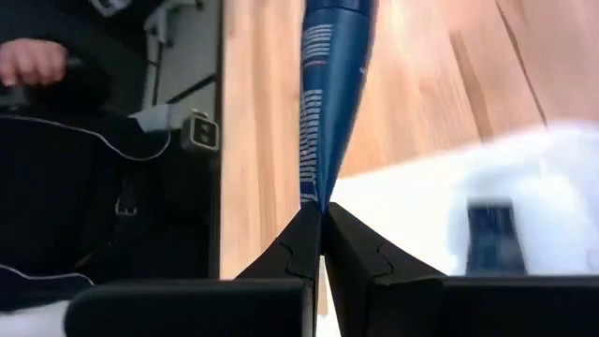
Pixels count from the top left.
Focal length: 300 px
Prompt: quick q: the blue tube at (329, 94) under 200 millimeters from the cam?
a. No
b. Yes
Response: b. Yes

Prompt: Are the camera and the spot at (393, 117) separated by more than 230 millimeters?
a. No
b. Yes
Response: b. Yes

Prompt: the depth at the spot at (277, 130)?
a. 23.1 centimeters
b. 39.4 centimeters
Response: b. 39.4 centimeters

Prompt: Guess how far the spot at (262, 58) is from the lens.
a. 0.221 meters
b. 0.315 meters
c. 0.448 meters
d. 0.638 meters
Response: c. 0.448 meters

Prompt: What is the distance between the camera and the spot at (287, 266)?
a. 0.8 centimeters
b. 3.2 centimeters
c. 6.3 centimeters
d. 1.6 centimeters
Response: c. 6.3 centimeters

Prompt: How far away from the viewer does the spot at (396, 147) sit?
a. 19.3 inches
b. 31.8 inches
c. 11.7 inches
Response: c. 11.7 inches

